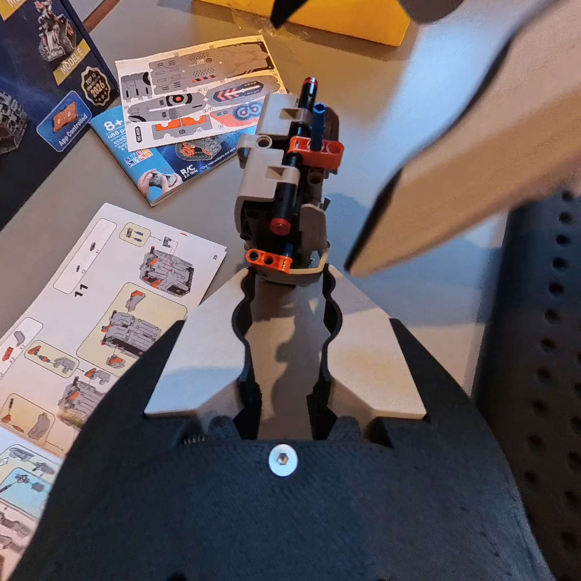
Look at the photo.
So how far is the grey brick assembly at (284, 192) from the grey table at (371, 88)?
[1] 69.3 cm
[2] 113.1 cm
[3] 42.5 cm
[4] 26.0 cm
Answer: [4]
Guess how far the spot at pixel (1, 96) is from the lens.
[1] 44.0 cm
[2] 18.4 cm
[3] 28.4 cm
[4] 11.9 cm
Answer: [2]
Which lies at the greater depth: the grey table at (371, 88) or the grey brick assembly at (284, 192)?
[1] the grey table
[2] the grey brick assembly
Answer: [1]
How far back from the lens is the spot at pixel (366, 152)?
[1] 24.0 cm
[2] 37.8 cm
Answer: [1]
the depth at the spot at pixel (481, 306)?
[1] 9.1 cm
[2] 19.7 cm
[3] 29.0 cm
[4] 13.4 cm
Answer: [2]
